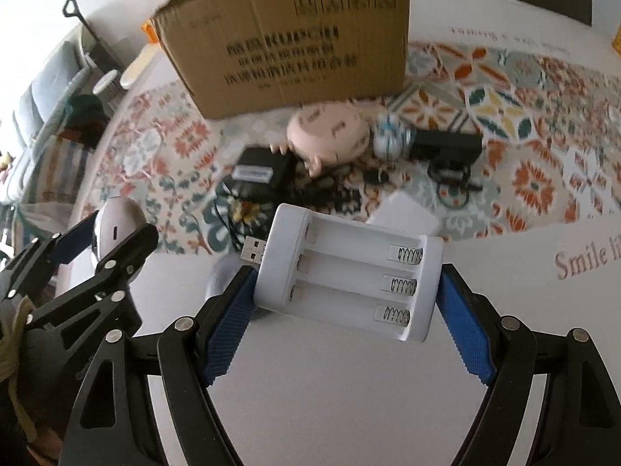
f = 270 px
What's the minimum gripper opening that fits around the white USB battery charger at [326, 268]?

0.043 m

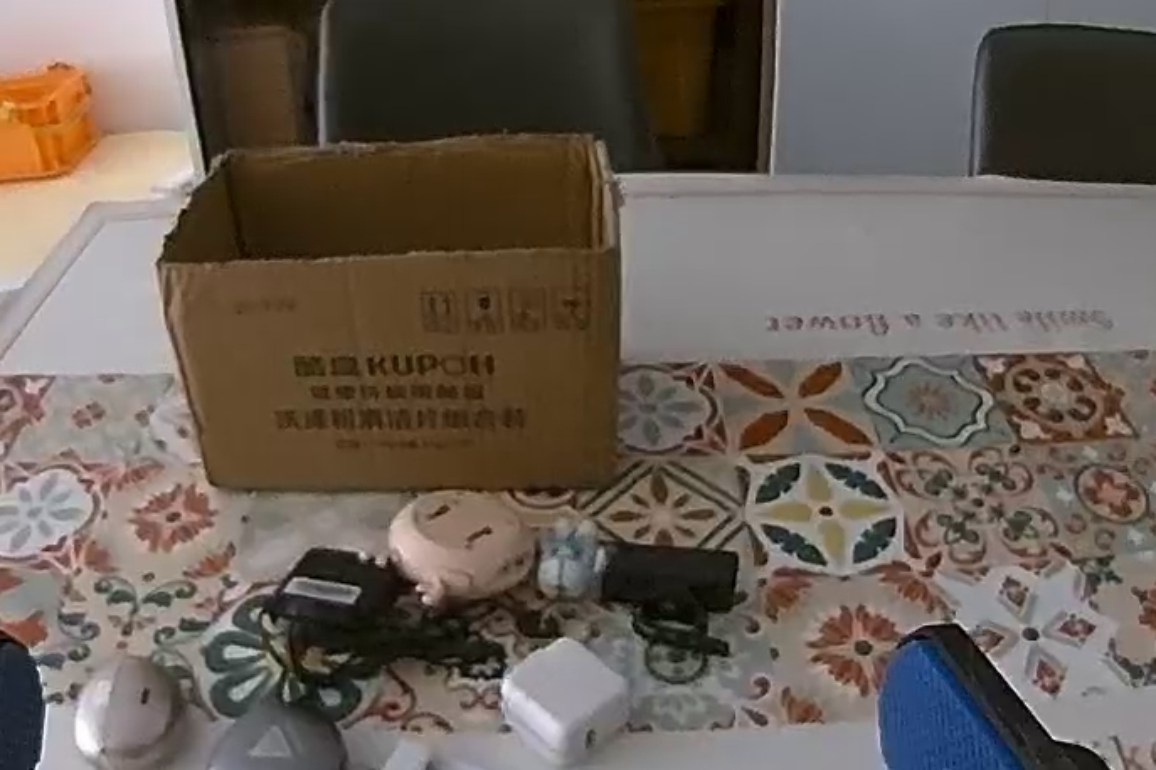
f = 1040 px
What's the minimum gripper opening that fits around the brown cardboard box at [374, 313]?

0.227 m

